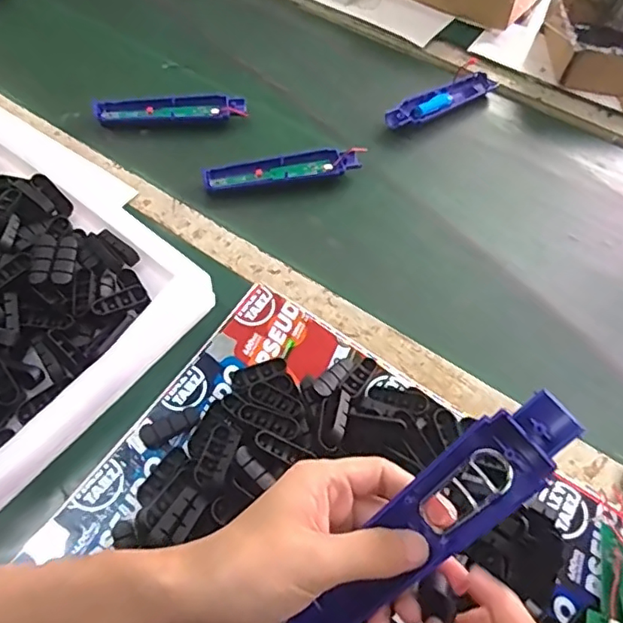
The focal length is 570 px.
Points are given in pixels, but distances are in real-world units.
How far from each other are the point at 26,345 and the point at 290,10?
623 mm

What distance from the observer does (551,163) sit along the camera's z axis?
2.240ft

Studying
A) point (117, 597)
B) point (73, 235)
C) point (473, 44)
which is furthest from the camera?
point (473, 44)

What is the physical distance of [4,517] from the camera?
0.419 meters

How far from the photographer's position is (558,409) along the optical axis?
27.9 cm

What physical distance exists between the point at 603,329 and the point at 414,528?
37.0cm

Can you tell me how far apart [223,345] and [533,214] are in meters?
0.377

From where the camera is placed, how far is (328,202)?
0.608m

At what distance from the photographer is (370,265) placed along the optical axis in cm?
57.6

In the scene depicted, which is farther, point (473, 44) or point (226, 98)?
point (473, 44)

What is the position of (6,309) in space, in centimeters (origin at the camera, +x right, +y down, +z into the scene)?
(-24.9, -0.2, 44.8)

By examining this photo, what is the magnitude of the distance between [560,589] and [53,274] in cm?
45.3

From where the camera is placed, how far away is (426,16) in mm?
822

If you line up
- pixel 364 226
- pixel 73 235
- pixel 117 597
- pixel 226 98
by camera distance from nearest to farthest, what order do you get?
1. pixel 117 597
2. pixel 73 235
3. pixel 364 226
4. pixel 226 98

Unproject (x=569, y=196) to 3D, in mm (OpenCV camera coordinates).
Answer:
(289, -131, 652)

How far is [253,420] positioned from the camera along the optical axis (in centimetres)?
43.1

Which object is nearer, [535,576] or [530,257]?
[535,576]

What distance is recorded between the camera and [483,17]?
79.7 cm

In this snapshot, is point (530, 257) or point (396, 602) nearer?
point (396, 602)

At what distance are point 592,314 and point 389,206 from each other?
0.228m

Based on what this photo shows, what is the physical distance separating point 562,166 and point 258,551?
590 mm

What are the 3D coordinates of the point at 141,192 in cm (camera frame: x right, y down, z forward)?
(-18.1, -12.7, 58.8)

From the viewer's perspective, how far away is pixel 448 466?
0.982ft
